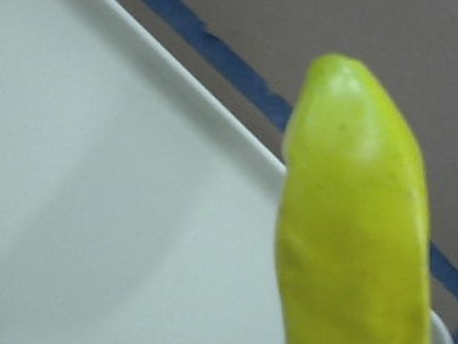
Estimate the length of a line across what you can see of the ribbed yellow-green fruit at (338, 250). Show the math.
Actual size ≈ 3.5 cm
Edge pixels: (277, 255), (427, 245)
Size in the image = sqrt((427 - 277)^2 + (255 - 245)^2) = 150 px
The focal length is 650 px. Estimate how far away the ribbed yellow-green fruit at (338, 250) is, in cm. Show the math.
Distance = focal length * actual size / size in the image = 650 * 3.5 / 150 = 15.2 cm
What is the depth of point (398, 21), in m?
0.269
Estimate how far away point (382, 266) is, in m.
0.142
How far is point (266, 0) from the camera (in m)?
0.251
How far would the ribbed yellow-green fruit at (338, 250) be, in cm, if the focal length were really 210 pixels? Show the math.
Distance = focal length * actual size / size in the image = 210 * 3.5 / 150 = 4.9 cm
